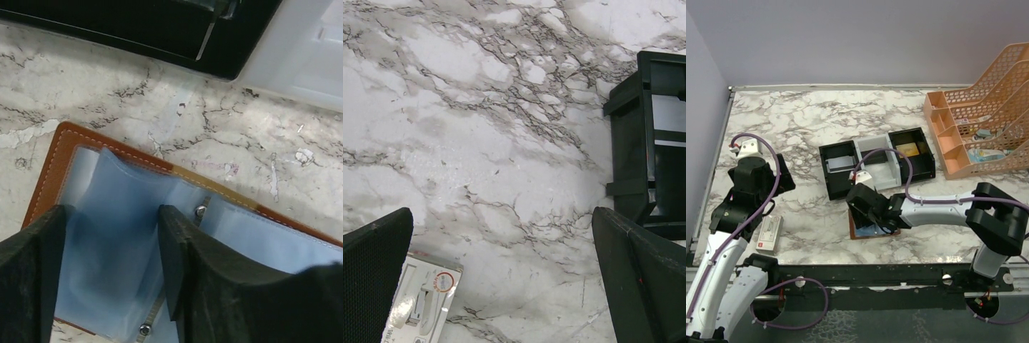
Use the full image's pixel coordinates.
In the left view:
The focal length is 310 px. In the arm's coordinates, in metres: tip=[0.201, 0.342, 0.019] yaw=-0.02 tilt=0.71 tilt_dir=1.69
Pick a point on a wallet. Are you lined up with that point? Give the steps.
Wallet: pixel (49, 171)
Spot straight below the gripper: (113, 211)
Gap right in the picture ≈ -0.033 m
Gap up in the picture ≈ 0.018 m
Picture right, in the arm's axes = (cos(yaw), sin(yaw)) = (cos(-0.02), sin(-0.02)) = (1.000, -0.020)
Picture up, in the arm's axes = (-sin(yaw), cos(yaw)) = (0.020, 1.000)
Move = gap right × picture right + gap up × picture up = -0.033 × (1.000, -0.020) + 0.018 × (0.020, 1.000) = (-0.033, 0.019) m
Target = tip + move = (0.201, 0.342) + (-0.033, 0.019) = (0.168, 0.361) m
Length of the move = √((-0.033)² + 0.019²) = 0.038 m
Lined up (within 0.02 m)? 0.038 ≥ 0.02, so no
